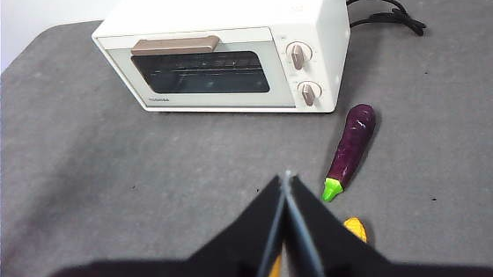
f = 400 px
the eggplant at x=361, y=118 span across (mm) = 37
